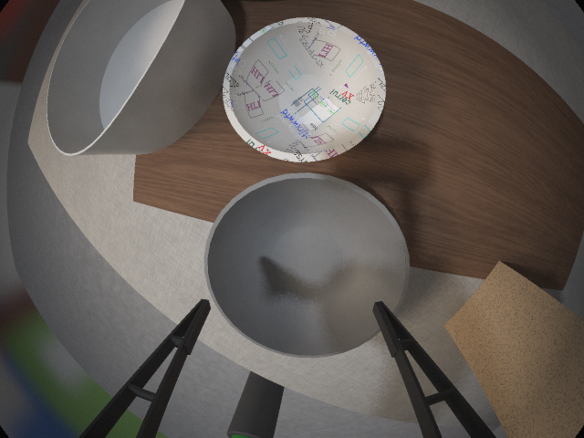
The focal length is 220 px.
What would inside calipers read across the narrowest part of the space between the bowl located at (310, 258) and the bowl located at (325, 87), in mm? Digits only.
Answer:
7
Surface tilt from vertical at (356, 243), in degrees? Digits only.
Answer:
55
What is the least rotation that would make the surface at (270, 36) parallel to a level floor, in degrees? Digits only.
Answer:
70
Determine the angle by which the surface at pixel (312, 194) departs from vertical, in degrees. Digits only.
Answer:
39
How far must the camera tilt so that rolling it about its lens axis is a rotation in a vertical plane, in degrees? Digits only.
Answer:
75
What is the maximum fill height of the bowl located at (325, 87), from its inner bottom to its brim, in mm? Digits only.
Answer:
38
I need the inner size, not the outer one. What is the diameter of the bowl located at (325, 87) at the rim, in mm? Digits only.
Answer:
94
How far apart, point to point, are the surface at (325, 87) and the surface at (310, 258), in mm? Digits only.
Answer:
138
